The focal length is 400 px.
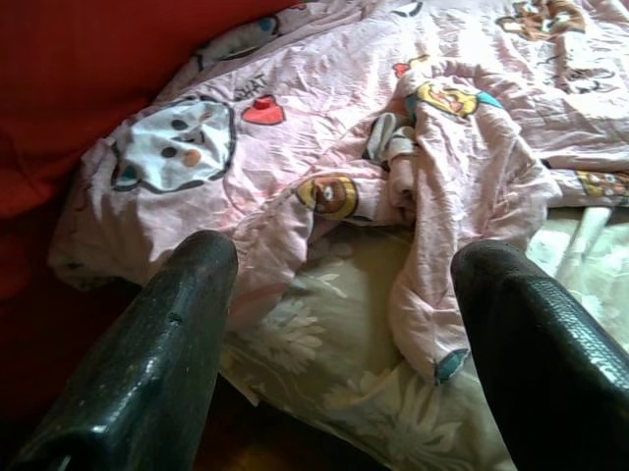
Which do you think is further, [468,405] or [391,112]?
[391,112]

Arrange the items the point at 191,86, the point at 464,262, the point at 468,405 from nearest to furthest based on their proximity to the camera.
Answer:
the point at 464,262 < the point at 468,405 < the point at 191,86

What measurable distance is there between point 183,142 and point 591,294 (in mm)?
517

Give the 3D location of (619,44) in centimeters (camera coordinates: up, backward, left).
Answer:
(35.3, -72.2, -55.9)

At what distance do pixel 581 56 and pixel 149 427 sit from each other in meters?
0.868

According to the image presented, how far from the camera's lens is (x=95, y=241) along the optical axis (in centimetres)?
53.1

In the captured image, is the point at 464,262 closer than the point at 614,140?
Yes

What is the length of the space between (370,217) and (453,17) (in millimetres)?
592

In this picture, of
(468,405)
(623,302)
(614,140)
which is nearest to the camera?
(468,405)

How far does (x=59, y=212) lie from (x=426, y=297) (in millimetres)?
572

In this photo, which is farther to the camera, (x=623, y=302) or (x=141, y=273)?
(x=141, y=273)

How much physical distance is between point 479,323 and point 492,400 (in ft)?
0.053

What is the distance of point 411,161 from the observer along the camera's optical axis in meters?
0.423

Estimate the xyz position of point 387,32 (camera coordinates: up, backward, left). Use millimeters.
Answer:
(373, -722, -133)

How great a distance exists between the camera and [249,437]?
76.5 centimetres

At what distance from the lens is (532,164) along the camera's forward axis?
15.73 inches

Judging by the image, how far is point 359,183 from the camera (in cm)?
42.3

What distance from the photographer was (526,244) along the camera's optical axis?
378mm

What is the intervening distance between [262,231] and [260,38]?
0.522 metres

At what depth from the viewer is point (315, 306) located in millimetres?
414

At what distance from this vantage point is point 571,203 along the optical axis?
0.469m

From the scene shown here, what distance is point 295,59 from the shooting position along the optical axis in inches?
25.11

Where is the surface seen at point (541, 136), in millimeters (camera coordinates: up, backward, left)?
(127, -500, -287)
